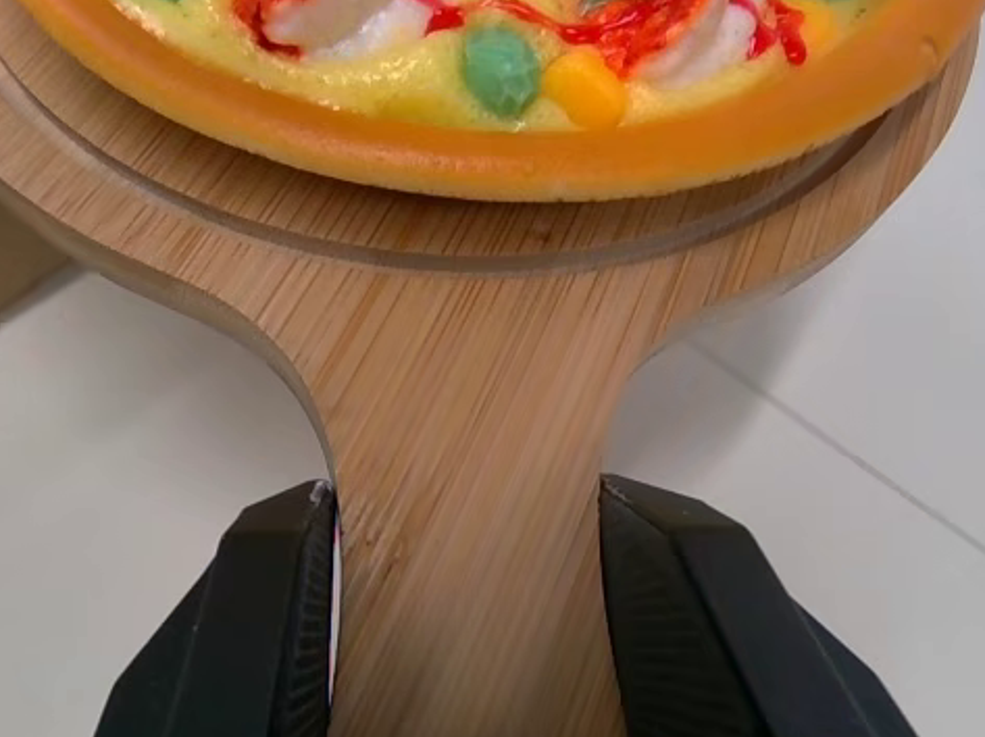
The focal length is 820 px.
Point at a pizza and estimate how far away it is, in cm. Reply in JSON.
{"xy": [463, 59], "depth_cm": 10.2}
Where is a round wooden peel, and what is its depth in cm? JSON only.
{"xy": [457, 344], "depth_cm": 10.7}
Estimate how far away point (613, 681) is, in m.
0.088
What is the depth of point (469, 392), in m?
0.105
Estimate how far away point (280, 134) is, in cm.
9.8
